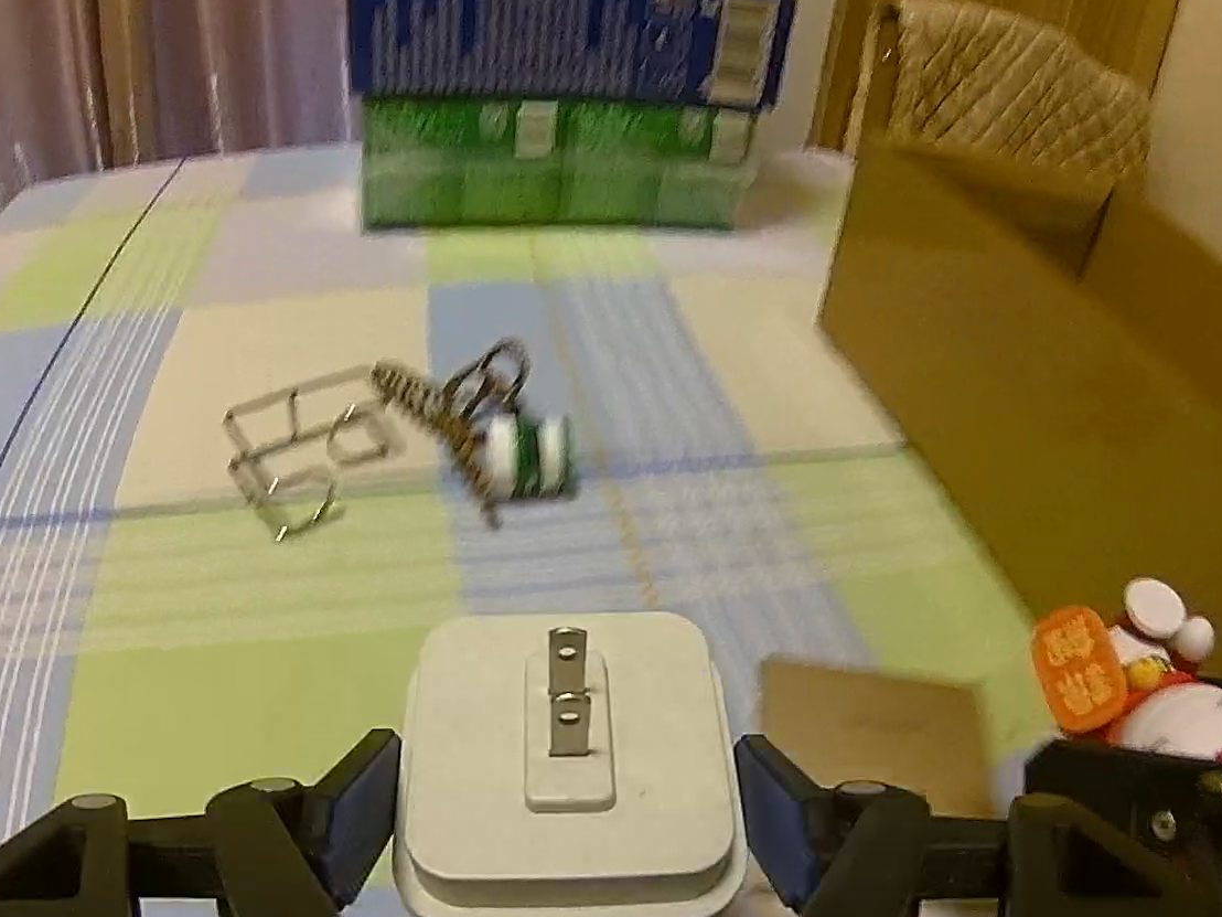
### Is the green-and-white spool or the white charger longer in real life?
white charger

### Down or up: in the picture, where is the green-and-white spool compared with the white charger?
up

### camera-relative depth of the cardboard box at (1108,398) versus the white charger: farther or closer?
farther

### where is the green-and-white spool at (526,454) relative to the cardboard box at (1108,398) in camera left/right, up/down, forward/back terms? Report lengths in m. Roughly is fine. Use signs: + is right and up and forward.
-0.21, -0.02, 0.08

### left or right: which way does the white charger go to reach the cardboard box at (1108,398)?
right

